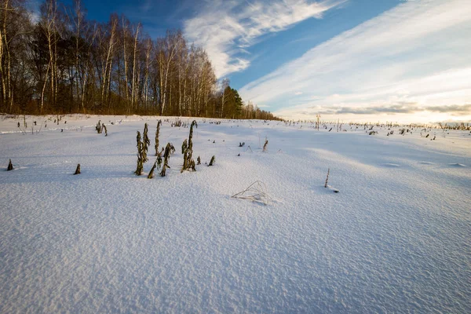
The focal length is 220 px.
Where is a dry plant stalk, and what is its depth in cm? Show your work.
Position in the image: (254, 193)
Edges: (231, 196), (271, 198)
Span in the image = sqrt((271 - 231)**2 + (198 - 196)**2) = 40 px
Actual span ~ 35.7 cm
Distance from the camera = focal length * actual span / span in the image = 220 * 35.7 / 40 = 196.4 cm
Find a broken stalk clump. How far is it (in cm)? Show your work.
Position in the image: (188, 151)
Edges: (187, 169), (193, 120)
Span in the image = sqrt((193 - 187)**2 + (169 - 120)**2) = 49 px
Actual span ~ 55.2 cm
Distance from the camera = focal length * actual span / span in the image = 220 * 55.2 / 49 = 247.8 cm
